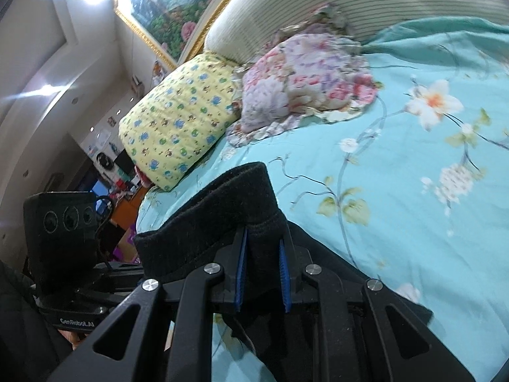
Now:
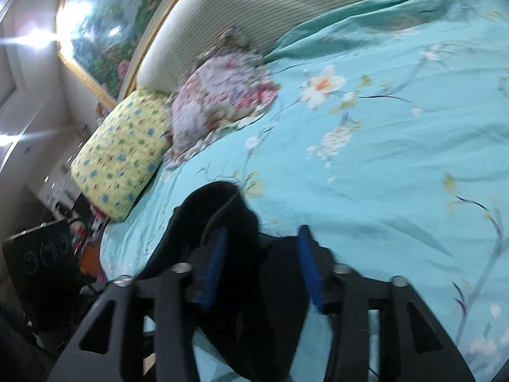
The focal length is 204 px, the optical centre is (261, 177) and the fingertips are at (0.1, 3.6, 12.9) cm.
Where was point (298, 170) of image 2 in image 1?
[412, 205]
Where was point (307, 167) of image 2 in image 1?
[422, 204]
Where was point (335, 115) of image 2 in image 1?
[453, 148]
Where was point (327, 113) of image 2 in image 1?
[442, 140]
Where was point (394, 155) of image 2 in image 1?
out of view
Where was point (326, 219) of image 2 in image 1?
[441, 283]
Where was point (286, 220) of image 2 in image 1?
[394, 266]
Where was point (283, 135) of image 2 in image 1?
[389, 149]
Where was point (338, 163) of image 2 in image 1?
[459, 214]
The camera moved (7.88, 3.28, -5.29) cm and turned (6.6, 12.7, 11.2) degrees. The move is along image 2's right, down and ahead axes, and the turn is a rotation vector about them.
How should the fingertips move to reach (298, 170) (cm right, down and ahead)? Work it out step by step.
Match in image 1: (412, 205)
Lens distortion: too large to triangulate
Estimated depth ≈ 25.6 cm
Right of the camera = (x - centre x) * depth / focal length = (298 - 261) * 25.6 / 204 = 4.6 cm
Down from the camera = (y - centre y) * depth / focal length = (170 - 177) * 25.6 / 204 = -0.9 cm
From the fingertips = (right, down, depth) - fingertips = (4.6, -0.9, 25.6) - (0.1, 3.6, 12.9) = (4.5, -4.5, 12.7) cm
Between the fingers? no
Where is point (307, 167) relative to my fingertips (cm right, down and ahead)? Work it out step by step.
Match in image 1: (422, 204)
Lens distortion: too large to triangulate
Estimated depth ≈ 24.8 cm
Right of the camera = (x - centre x) * depth / focal length = (307 - 261) * 24.8 / 204 = 5.6 cm
Down from the camera = (y - centre y) * depth / focal length = (167 - 177) * 24.8 / 204 = -1.2 cm
From the fingertips = (right, down, depth) - fingertips = (5.6, -1.2, 24.8) - (0.1, 3.6, 12.9) = (5.5, -4.8, 11.9) cm
Between the fingers? no
